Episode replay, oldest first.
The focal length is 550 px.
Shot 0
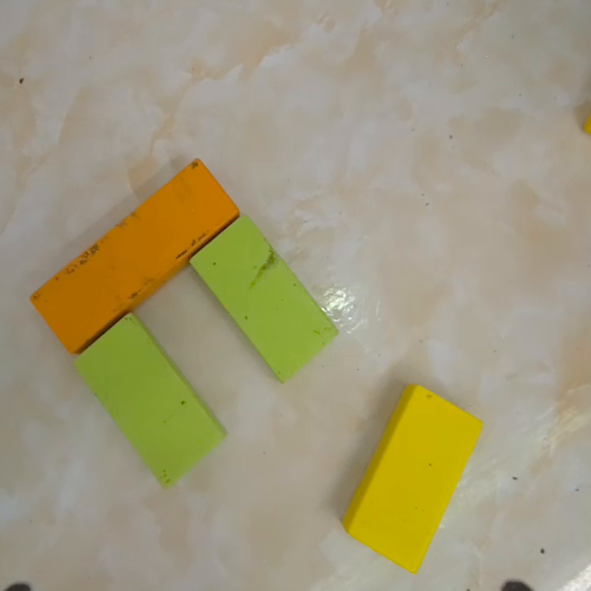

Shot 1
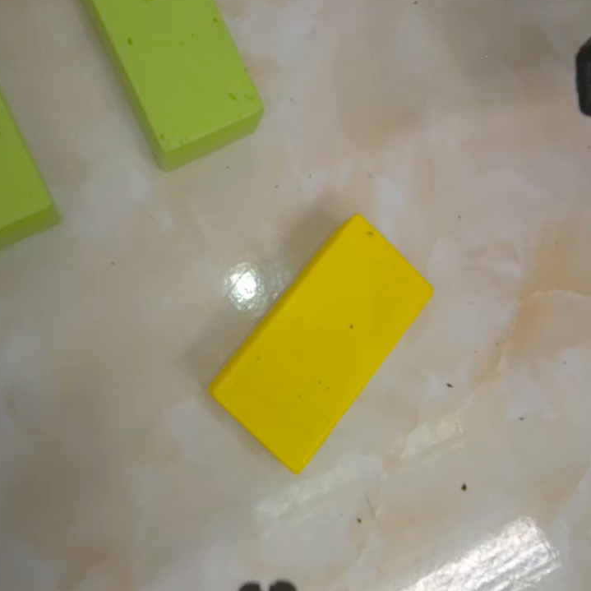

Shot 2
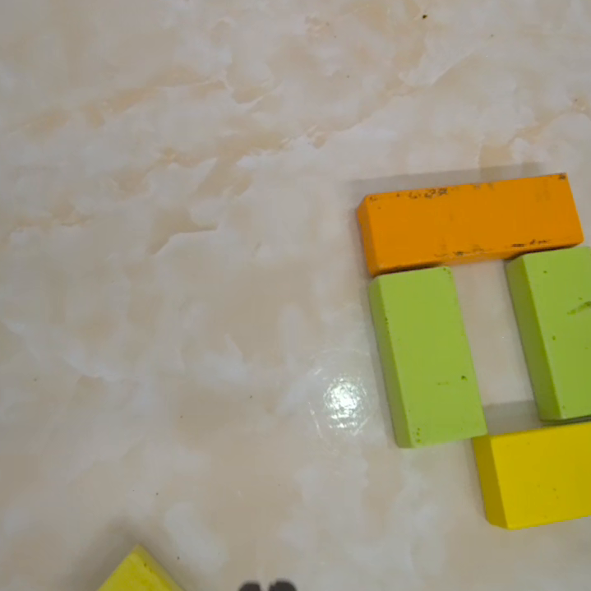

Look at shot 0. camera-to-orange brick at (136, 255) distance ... 0.22 meters
